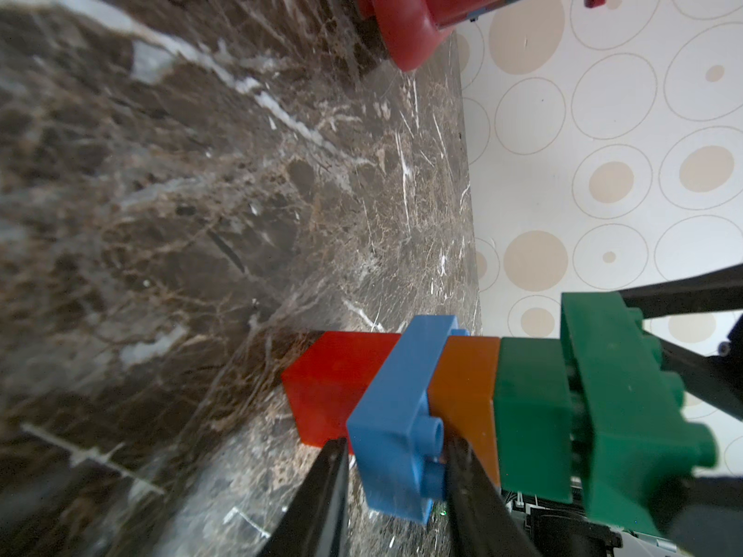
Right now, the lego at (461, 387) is 29 millimeters from the gripper tips.
